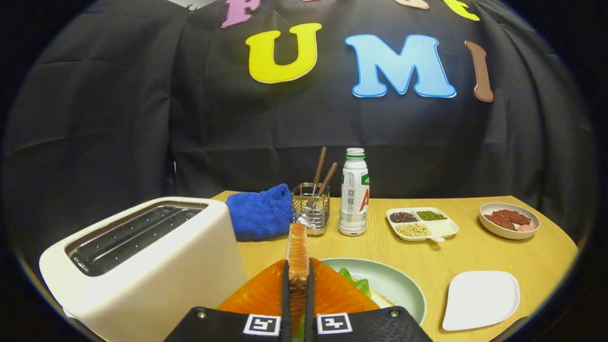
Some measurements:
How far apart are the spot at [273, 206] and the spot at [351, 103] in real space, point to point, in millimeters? 459
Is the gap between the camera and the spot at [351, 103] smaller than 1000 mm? Yes
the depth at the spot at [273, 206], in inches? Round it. 17
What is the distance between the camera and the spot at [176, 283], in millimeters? 100
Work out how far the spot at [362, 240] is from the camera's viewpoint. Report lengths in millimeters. 395
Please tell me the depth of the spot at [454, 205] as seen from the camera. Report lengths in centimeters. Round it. 52
